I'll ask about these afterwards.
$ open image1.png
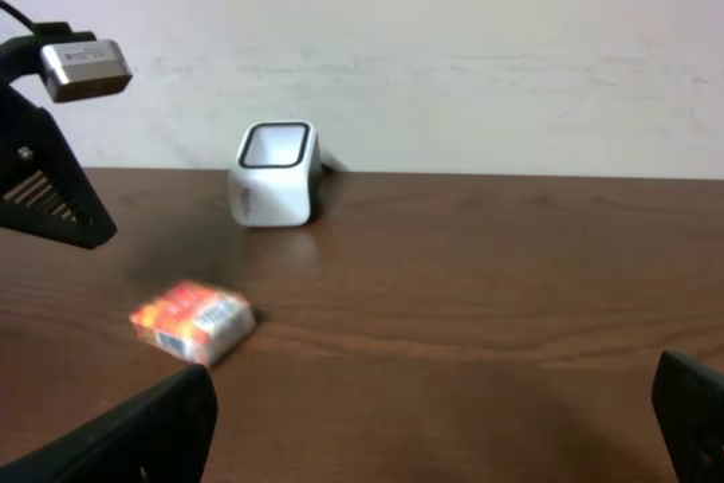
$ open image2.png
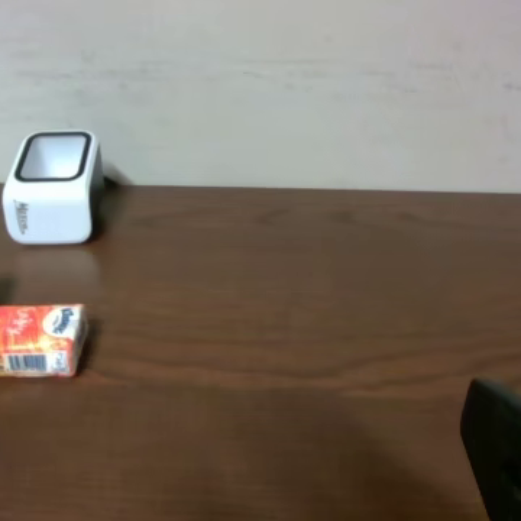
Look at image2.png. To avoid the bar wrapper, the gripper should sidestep right.
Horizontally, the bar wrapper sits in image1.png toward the left.
